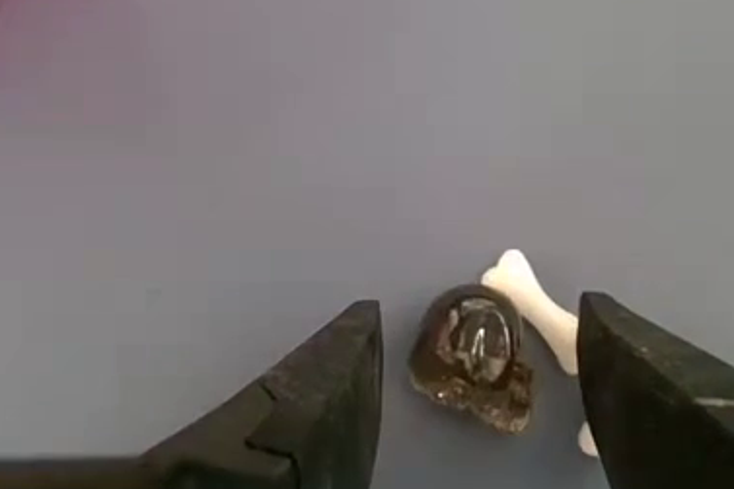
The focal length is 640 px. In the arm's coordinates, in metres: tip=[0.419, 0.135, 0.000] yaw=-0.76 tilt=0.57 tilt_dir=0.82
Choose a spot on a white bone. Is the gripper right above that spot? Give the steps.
White bone: pixel (528, 295)
Where the gripper would land: (487, 334)
Gap right in the picture ≈ 0.007 m
Gap up in the picture ≈ 0.007 m
Picture right, in the arm's axes = (cos(yaw), sin(yaw)) = (cos(-0.76), sin(-0.76)) = (0.725, -0.689)
Picture up, in the arm's axes = (-sin(yaw), cos(yaw)) = (0.689, 0.725)
Move = gap right × picture right + gap up × picture up = 0.007 × (0.725, -0.689) + 0.007 × (0.689, 0.725) = (0.010, 0.000) m
Target = tip + move = (0.419, 0.135) + (0.010, 0.000) = (0.429, 0.135) m
Distance to move = √(0.010² + 0.000²) = 0.010 m
Lined up (within 0.02 m)? 0.010 < 0.02, so yes
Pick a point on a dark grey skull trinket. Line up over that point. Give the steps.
Dark grey skull trinket: pixel (472, 363)
Where the gripper would land: (487, 334)
Gap right in the picture ≈ -0.004 m
Gap up in the picture ≈ -0.005 m
Picture right, in the arm's axes = (cos(yaw), sin(yaw)) = (cos(-0.76), sin(-0.76)) = (0.725, -0.689)
Picture up, in the arm's axes = (-sin(yaw), cos(yaw)) = (0.689, 0.725)
Move = gap right × picture right + gap up × picture up = -0.004 × (0.725, -0.689) + (-0.005) × (0.689, 0.725) = (-0.006, -0.001) m
Target = tip + move = (0.419, 0.135) + (-0.006, -0.001) = (0.413, 0.134) m
Distance to move = √((-0.006)² + (-0.001)²) = 0.006 m
Lined up already (within 0.02 m)? 0.006 < 0.02, so yes
